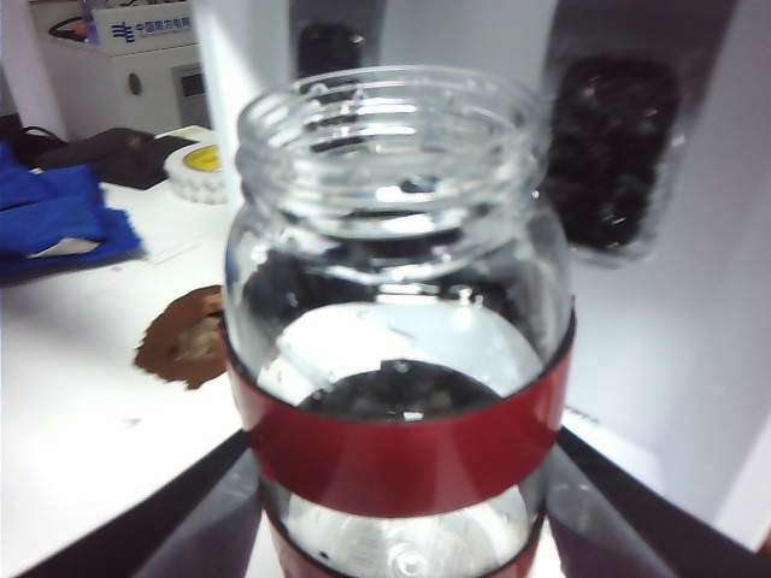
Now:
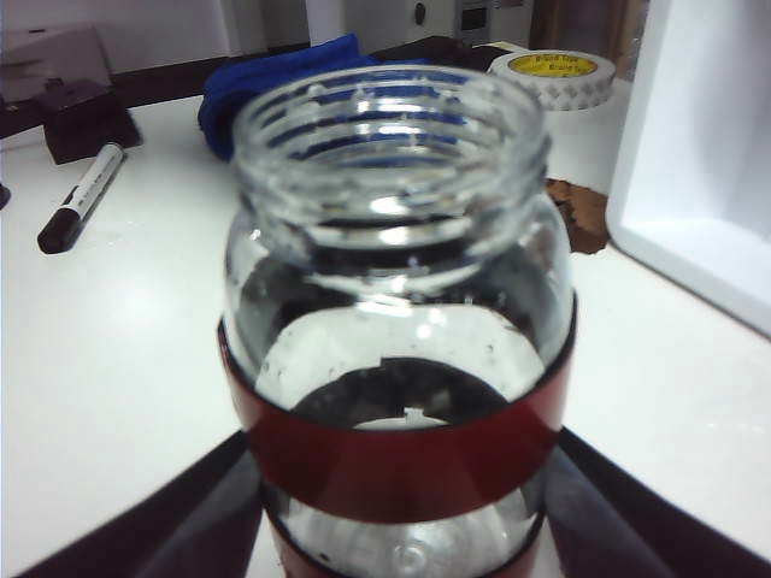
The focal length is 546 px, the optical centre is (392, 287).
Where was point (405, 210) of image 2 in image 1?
moved
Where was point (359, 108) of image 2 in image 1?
moved
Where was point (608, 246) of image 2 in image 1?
hidden
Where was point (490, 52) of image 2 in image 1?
[170, 144]
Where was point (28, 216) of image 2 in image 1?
out of view
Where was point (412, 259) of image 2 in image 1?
moved
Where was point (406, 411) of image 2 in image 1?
moved
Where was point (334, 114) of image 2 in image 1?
moved
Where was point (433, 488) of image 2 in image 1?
moved
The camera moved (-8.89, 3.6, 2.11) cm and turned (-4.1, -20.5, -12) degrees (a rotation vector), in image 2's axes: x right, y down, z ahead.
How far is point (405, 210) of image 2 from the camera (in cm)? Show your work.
In image 1: it moved, so can't triangulate
Depth by eye ≈ 7.0 cm
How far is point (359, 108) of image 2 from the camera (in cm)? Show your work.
In image 1: it moved, so can't triangulate
Depth by eye ≈ 9.1 cm
